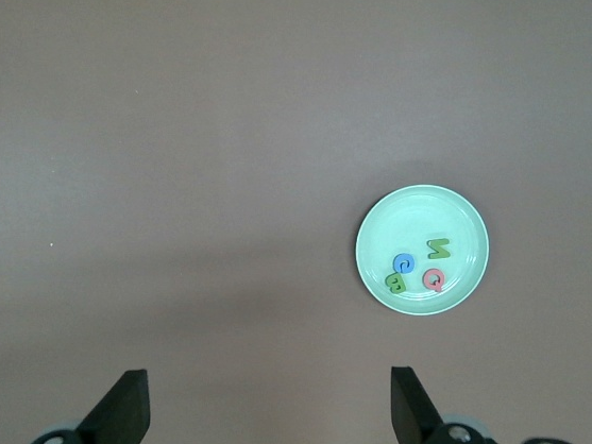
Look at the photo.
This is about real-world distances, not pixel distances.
the spot at (123, 70) ↔ the spot at (18, 235) distance	32 centimeters
lens-to-spot at (497, 123) distance	61 centimeters
depth to the spot at (539, 183)	62 centimeters
d(the spot at (589, 208), the spot at (497, 123))	19 centimeters
spatial distance the spot at (578, 85) to the spot at (539, 183)	15 centimeters
the spot at (18, 235) distance to camera	67 centimeters
sensor-to-spot at (589, 208) distance	62 centimeters
distance camera to the spot at (578, 85)	60 centimeters
